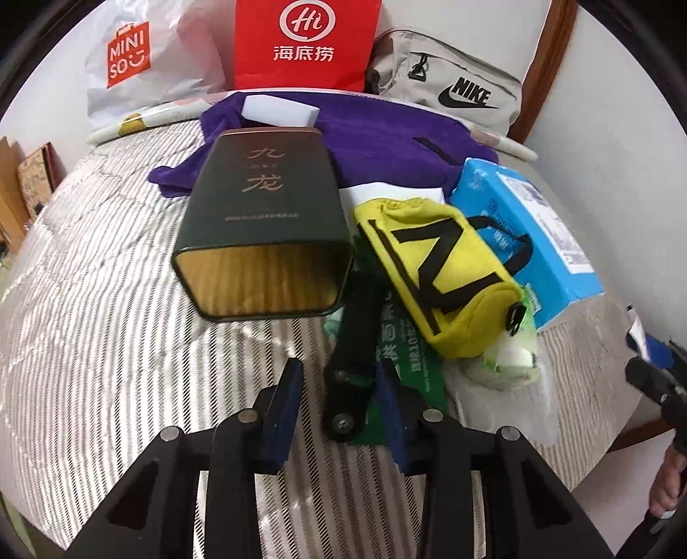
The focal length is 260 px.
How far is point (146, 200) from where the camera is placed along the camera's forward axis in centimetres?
18.6

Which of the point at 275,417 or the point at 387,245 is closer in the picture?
the point at 275,417

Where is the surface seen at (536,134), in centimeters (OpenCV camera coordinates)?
(55.4, -46.0, 47.3)

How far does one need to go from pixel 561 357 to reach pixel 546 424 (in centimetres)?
6.7

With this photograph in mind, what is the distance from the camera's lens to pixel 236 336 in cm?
13.9

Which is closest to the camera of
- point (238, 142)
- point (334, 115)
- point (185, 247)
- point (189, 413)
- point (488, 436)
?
point (488, 436)

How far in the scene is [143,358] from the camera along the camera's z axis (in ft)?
0.393

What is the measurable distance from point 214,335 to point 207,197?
0.075m

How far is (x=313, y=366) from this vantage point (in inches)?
5.43

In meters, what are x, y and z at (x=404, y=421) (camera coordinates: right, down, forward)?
(0.021, 0.039, 0.077)

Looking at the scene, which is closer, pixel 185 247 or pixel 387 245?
pixel 185 247

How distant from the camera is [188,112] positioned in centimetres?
26.3

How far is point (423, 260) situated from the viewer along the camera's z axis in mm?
137

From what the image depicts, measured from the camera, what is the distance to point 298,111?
237 millimetres

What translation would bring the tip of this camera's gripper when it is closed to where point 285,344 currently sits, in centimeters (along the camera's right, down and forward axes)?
(-2.9, -1.0, 1.1)

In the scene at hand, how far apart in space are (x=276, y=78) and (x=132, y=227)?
34.5 centimetres

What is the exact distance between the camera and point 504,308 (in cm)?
11.6

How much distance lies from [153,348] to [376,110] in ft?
1.293

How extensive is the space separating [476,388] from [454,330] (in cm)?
6.3

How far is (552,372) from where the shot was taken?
158 mm

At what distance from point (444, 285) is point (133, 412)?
184mm

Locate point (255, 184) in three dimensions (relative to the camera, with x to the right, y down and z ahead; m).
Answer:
(-0.040, -0.054, 0.113)

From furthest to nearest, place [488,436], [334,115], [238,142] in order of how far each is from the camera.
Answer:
[334,115]
[238,142]
[488,436]

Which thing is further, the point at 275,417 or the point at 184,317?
the point at 184,317

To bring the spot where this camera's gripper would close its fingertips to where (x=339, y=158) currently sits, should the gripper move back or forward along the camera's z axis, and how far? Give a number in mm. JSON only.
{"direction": "forward", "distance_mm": 57}

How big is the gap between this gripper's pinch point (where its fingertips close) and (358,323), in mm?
25

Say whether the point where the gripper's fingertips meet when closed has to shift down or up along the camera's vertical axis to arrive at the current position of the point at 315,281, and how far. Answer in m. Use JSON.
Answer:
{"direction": "up", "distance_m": 0.043}
